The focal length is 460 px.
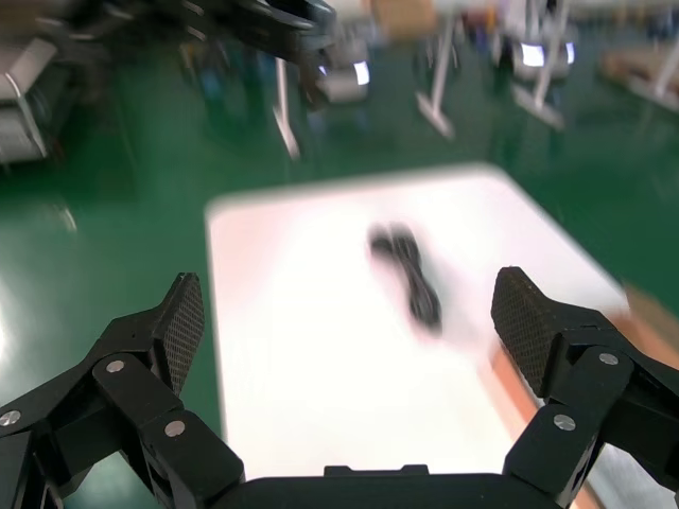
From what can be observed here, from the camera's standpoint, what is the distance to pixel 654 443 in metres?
0.10

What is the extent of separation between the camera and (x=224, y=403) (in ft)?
1.48

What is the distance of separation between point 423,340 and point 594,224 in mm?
354

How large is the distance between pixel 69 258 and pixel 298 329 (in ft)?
1.03

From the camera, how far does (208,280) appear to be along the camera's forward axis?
1.847 feet

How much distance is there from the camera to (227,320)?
51.8 centimetres

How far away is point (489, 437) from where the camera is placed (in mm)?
449

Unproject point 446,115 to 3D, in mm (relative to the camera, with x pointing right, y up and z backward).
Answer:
(198, 260, -875)

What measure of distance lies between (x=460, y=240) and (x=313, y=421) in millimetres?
326

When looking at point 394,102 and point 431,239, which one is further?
point 394,102

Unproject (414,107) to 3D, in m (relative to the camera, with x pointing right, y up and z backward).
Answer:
(0.140, 0.276, -0.879)

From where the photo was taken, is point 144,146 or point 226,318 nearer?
point 226,318

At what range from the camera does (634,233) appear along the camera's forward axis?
687mm

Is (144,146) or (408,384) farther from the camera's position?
(144,146)

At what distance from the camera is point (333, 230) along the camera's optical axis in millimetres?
631

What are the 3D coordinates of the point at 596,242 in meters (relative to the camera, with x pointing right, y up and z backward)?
(0.360, 0.017, -0.662)

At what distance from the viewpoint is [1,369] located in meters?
0.46

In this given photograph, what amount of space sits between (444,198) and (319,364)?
33.8 centimetres

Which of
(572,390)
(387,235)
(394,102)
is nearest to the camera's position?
(572,390)

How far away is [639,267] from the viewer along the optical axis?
2.081ft

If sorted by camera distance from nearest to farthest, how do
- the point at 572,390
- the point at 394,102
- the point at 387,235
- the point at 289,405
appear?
the point at 572,390, the point at 289,405, the point at 387,235, the point at 394,102

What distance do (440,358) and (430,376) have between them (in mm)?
27

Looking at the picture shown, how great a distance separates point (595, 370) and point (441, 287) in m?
0.48
